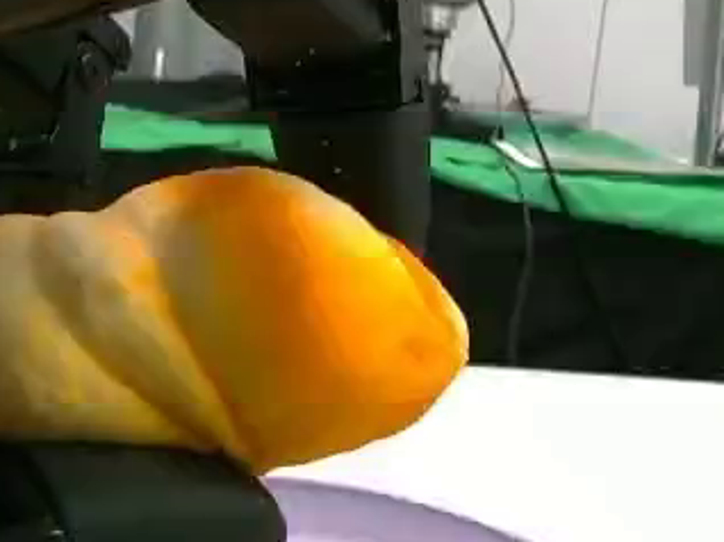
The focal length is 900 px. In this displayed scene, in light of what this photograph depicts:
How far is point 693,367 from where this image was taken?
2.759 feet

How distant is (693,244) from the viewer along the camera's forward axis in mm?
822

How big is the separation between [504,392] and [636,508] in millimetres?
132

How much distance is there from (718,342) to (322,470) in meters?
0.58

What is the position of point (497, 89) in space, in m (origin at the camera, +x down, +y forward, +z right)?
(-0.405, 1.998, 0.299)

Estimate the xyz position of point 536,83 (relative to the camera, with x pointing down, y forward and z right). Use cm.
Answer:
(-44.1, 209.9, 40.4)

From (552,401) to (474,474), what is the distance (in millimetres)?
120

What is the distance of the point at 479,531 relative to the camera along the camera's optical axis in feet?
0.91

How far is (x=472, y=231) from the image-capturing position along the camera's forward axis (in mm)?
802

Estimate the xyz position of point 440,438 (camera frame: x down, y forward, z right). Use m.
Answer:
(0.075, 0.417, 0.035)

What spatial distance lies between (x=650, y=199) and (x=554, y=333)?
0.15m

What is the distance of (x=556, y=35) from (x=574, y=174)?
4.503 feet

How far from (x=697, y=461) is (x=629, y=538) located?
0.10 m

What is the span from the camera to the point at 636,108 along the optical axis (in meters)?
2.14

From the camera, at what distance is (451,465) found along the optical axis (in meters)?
0.39

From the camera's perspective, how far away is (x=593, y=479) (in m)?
0.39

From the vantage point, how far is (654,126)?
2154 mm

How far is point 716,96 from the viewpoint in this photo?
1.42 m
